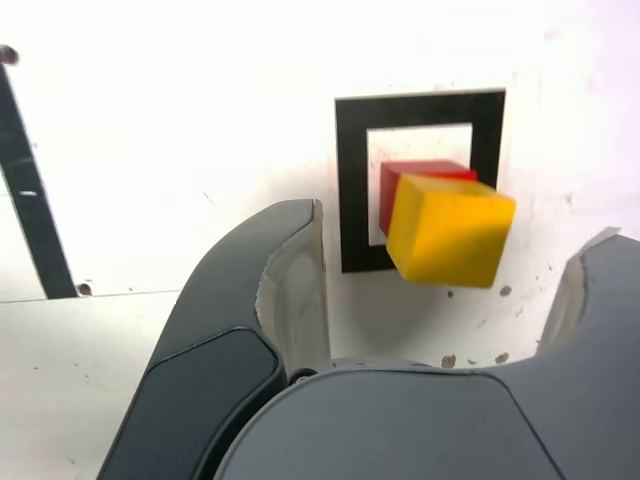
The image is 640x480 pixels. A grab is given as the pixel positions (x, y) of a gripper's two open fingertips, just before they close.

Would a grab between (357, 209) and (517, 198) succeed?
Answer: Yes

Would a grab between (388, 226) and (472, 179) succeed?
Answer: No

